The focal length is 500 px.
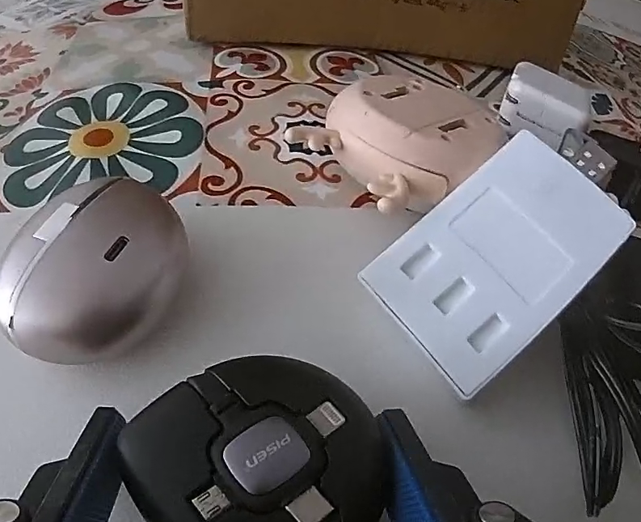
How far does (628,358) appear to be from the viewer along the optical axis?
0.128 m

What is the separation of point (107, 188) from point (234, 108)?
3.94 inches

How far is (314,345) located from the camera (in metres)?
0.141

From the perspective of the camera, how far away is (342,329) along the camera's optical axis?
0.480 ft

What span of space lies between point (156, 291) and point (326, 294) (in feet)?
0.175

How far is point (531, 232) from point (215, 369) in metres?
0.093

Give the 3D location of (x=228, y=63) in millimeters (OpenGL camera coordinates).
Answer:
(-46, 105, -246)

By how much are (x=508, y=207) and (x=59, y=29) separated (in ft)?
0.983

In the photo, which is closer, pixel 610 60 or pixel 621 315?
pixel 621 315

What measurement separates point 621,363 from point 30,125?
0.255m

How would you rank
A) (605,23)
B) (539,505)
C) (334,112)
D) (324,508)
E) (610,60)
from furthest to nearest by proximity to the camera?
(605,23) > (610,60) > (334,112) > (539,505) > (324,508)

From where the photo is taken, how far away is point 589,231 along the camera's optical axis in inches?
5.05

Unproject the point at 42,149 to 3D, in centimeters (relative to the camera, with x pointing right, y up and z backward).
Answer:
(-11.9, 5.1, -18.8)

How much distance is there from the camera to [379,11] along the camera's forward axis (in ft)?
0.825

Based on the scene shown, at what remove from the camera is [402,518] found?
0.300ft

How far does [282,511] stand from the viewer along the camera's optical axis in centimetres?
8.6

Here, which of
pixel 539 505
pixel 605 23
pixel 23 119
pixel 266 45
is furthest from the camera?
pixel 605 23

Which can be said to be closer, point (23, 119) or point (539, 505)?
point (539, 505)

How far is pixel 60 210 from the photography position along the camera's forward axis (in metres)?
0.125

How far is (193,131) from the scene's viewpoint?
202 mm

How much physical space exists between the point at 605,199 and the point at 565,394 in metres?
0.060

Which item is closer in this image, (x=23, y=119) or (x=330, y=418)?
(x=330, y=418)

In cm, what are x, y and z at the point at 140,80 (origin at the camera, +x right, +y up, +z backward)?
(-8.9, 9.3, -22.9)
